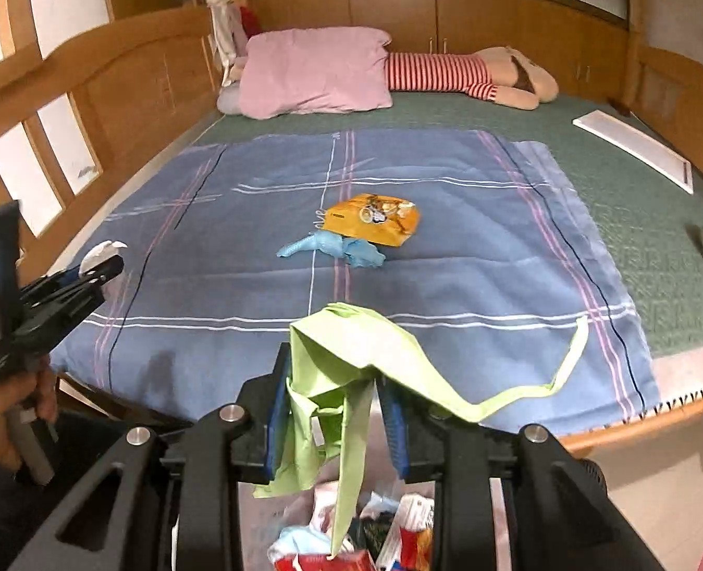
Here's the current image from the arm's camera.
Compute the norm of the vector from the spot at pixel [318, 218] to the spot at pixel [541, 33].
A) 146.7 cm
B) 303.0 cm
A
Would the spot at pixel [82, 154] be farther from the viewpoint than the spot at pixel [568, 88]?
A) Yes
B) No
B
What depth does the camera see the spot at pixel [479, 113] at?
A) 8.7 cm
B) 18.4 cm
C) 81.7 cm
D) 38.8 cm
C
Find the distance between the spot at pixel [541, 33] and the camera.
A) 414.3 cm
B) 252.0 cm
C) 93.2 cm
D) 153.3 cm
C
I wonder if the spot at pixel [458, 62] is further away from the camera than the spot at pixel [97, 92].
A) Yes
B) No
A
Would you say the spot at pixel [318, 218] lies more than 20 cm from where the camera is?
A) No
B) Yes
B
